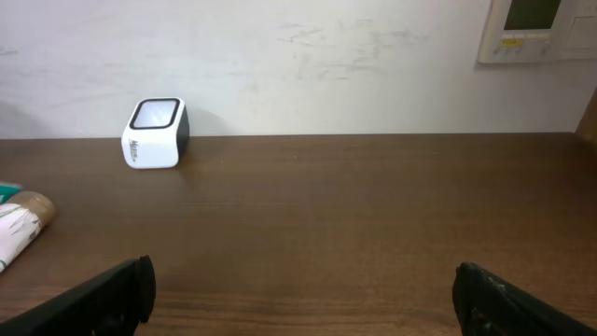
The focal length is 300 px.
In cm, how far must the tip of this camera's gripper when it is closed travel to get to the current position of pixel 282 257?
24.6

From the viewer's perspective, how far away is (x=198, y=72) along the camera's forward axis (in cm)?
57.4

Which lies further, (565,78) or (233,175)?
(565,78)

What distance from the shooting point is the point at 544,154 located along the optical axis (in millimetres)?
536

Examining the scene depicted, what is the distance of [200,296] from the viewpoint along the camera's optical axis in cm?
28.9

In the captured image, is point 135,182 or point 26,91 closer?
point 135,182

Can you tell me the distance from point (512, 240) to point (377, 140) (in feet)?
0.987

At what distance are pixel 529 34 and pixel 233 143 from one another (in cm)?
56.6

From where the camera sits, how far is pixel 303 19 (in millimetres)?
526

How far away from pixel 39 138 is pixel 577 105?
3.639ft

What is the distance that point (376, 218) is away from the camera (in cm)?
38.7

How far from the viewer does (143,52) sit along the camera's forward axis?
558mm

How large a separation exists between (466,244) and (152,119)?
0.507 meters

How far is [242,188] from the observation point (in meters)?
0.458

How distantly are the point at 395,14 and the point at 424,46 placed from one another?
8.0 centimetres

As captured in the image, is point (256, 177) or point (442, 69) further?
point (442, 69)

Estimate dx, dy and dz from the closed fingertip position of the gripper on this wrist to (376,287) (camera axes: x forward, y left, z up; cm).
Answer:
(20.0, -7.9, -8.3)

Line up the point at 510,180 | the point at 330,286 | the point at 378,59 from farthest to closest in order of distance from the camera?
the point at 378,59 → the point at 510,180 → the point at 330,286

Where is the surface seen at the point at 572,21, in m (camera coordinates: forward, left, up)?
(0.512, -0.470, 0.246)

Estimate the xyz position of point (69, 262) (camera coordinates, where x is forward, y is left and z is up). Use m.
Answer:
(0.330, 0.250, -0.106)

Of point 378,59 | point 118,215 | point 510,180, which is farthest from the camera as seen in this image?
point 378,59

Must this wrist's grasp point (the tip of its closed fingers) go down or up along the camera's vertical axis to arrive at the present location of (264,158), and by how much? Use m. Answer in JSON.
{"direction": "up", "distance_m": 0.050}

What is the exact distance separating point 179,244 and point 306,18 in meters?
0.419

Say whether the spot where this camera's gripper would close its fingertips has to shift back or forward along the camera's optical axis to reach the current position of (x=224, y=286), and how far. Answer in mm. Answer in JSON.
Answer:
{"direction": "forward", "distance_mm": 205}

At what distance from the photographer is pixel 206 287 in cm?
29.9

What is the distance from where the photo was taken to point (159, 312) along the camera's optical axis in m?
0.275

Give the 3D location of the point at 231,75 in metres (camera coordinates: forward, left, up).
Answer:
(0.576, 0.122, 0.175)
